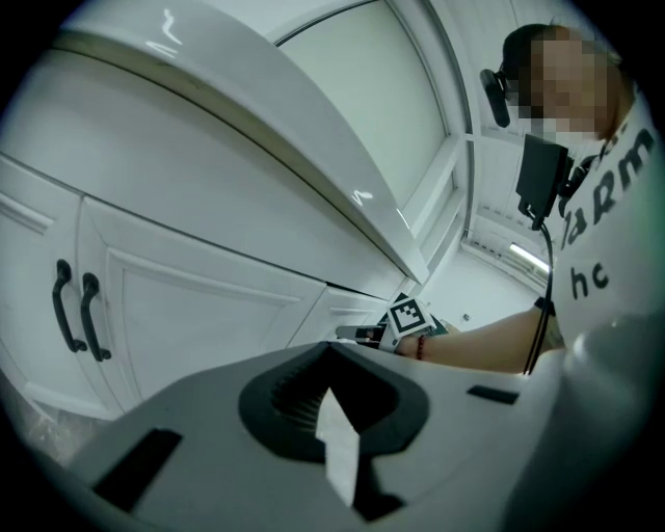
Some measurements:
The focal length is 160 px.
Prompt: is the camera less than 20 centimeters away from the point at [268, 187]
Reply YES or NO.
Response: YES

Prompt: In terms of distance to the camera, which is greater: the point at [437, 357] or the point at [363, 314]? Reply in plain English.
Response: I'd go with the point at [363, 314].

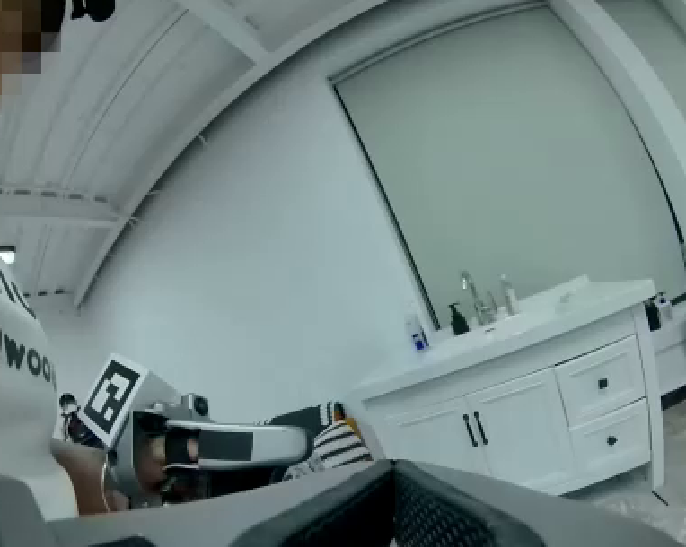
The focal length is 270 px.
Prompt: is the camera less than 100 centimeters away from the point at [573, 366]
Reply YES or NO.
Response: YES

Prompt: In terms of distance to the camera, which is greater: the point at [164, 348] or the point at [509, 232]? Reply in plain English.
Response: I'd go with the point at [164, 348].

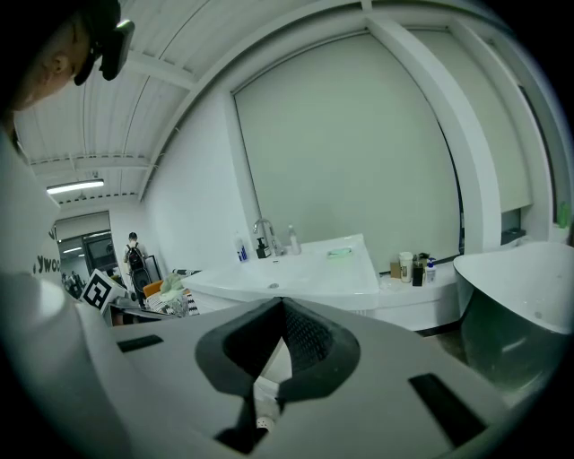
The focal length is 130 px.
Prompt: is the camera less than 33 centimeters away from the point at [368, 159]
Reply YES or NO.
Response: NO

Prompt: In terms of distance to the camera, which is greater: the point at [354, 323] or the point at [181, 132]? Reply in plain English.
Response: I'd go with the point at [181, 132].

